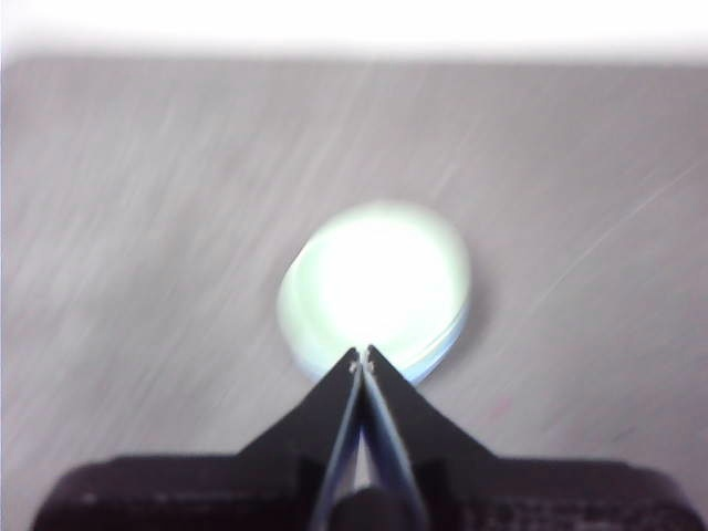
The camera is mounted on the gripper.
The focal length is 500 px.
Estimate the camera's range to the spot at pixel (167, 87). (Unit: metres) It's 0.742 metres away.
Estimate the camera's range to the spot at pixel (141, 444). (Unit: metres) It's 0.412 metres away.
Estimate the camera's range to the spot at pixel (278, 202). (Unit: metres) It's 0.571 metres away.
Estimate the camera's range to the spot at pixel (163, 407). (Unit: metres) It's 0.430 metres away.
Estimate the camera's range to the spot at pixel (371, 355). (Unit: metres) It's 0.128 metres away.
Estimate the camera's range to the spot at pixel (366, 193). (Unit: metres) It's 0.564 metres away.
